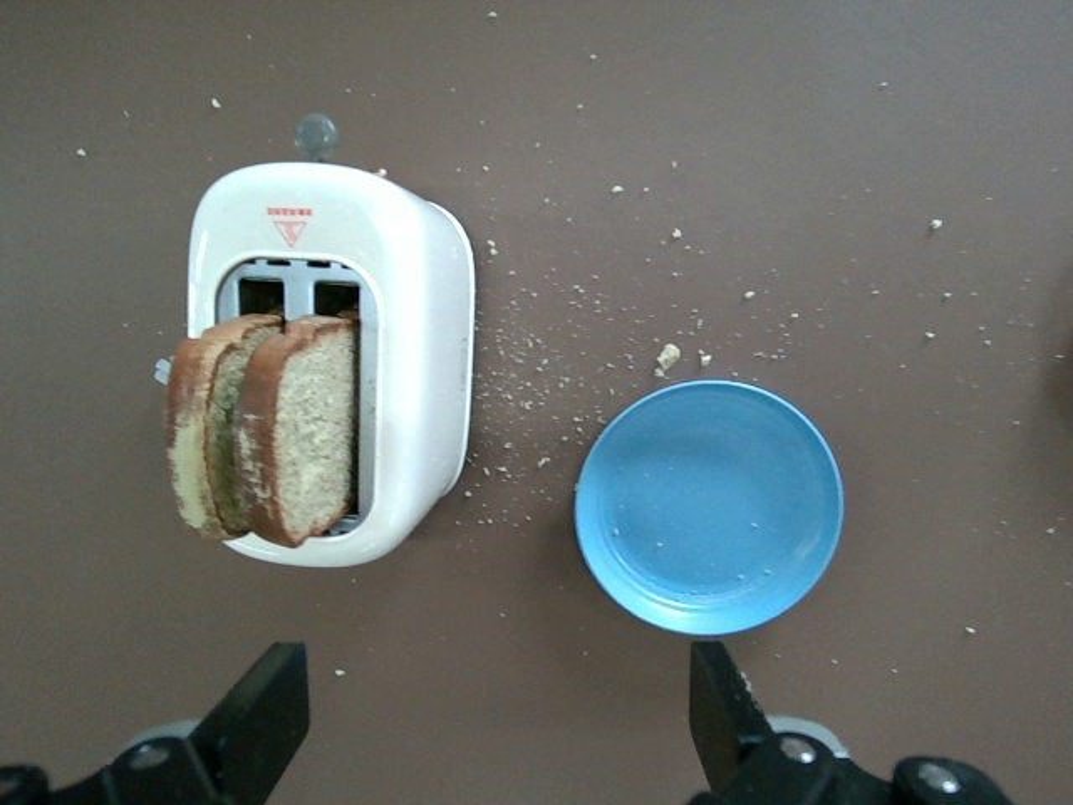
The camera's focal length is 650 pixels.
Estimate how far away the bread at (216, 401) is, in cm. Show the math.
Actual size ≈ 9.8 cm
Opposite edges: (195, 530), (230, 321)
Apparent size = sqrt((230 - 195)^2 + (530 - 321)^2) = 212 px
Distance from the camera = focal length * actual size / apparent size = 650 * 9.8 / 212 = 30.0 cm
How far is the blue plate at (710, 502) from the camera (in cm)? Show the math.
Actual size ≈ 19.7 cm
Opposite edges: (575, 508), (842, 508)
Apparent size = 842 - 575 = 267 px
Distance from the camera = focal length * actual size / apparent size = 650 * 19.7 / 267 = 48.0 cm
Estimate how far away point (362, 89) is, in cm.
47.4
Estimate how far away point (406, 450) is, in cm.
35.5
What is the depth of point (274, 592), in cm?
54.4
